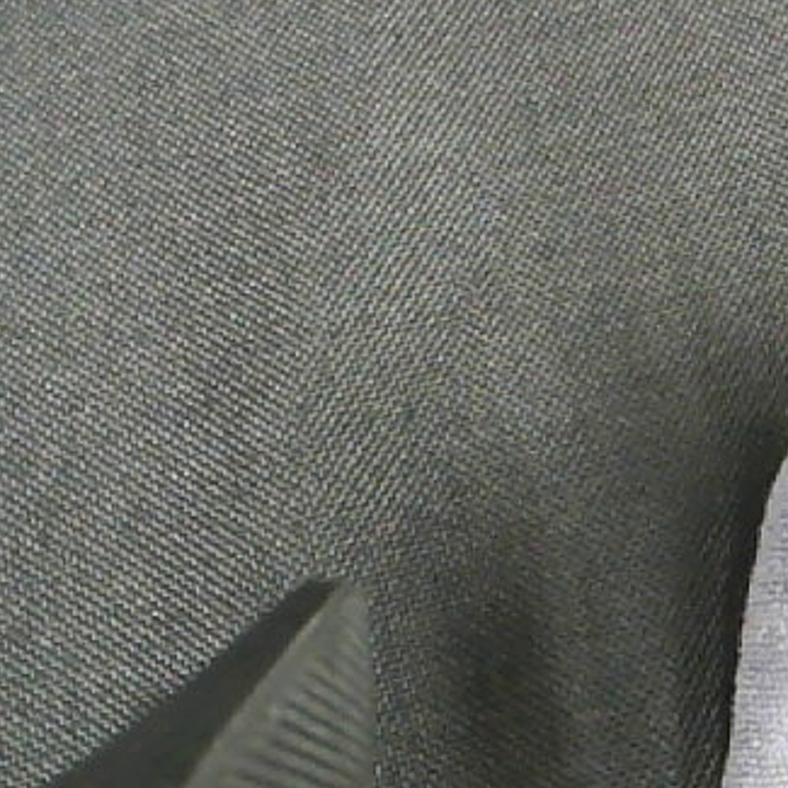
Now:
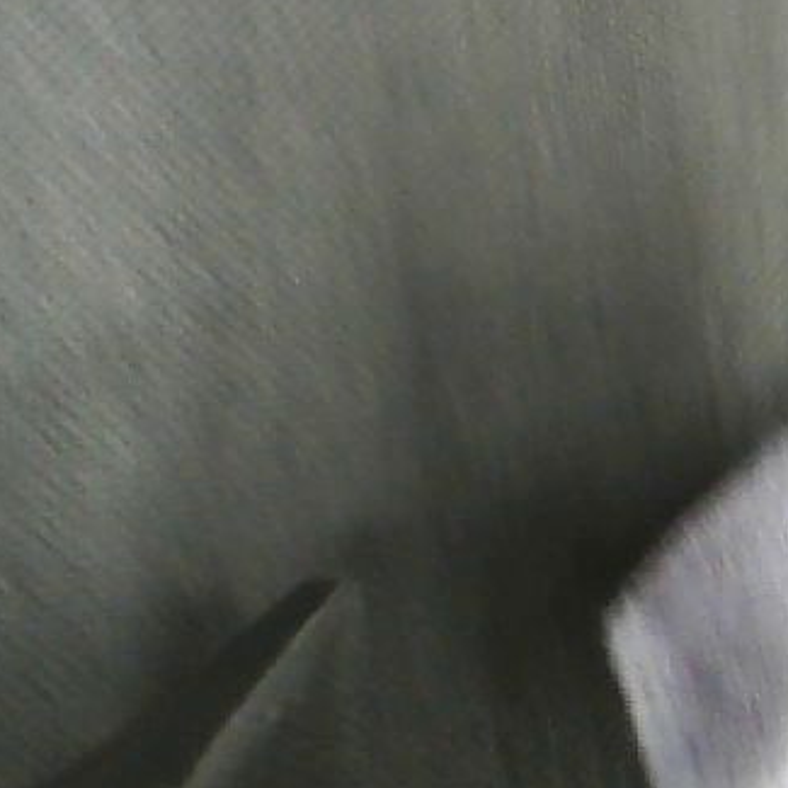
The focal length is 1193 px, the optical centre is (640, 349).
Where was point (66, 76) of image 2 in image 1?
[455, 132]
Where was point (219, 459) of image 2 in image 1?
[578, 335]
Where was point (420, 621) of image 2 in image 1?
[716, 415]
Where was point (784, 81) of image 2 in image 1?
out of view
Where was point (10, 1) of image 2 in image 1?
[417, 96]
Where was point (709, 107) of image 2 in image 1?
out of view
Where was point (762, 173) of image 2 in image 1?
out of view
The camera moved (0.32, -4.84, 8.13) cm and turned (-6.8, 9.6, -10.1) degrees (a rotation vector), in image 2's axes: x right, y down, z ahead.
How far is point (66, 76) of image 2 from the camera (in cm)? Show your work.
Match in image 1: (455, 132)
Lens distortion: small
With the camera's turn undone = (455, 132) rotated by (6.8, -9.6, 10.1) degrees = (292, -80)
Disparity in x = 292 − 66 = 226 px
Pixels from centre = 292 − 640 = -348 px
Depth = (focal length × move right − pixels from centre × move ahead) ÷ disparity = (1193 × 0.32 − (-348) × 8.13) ÷ 226 = (381.76 − (-2829.24)) ÷ 226 = 3211 ÷ 226 = 14.2 cm
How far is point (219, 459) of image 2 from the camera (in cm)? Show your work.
Match in image 1: (578, 335)
Lens distortion: small
With the camera's turn undone = (578, 335) rotated by (6.8, -9.6, 10.1) degrees = (390, 162)
Disparity in y = 162 − 459 = -297 px
Pixels from centre = 162 − 349 = -187 px
Depth = (focal length × move down − pixels from centre × move ahead) ÷ disparity = (1193 × (-4.84) − (-187) × 8.13) ÷ (-297) = (-5774.12 − (-1520.31)) ÷ (-297) = -4253.81 ÷ (-297) = 14.3 cm
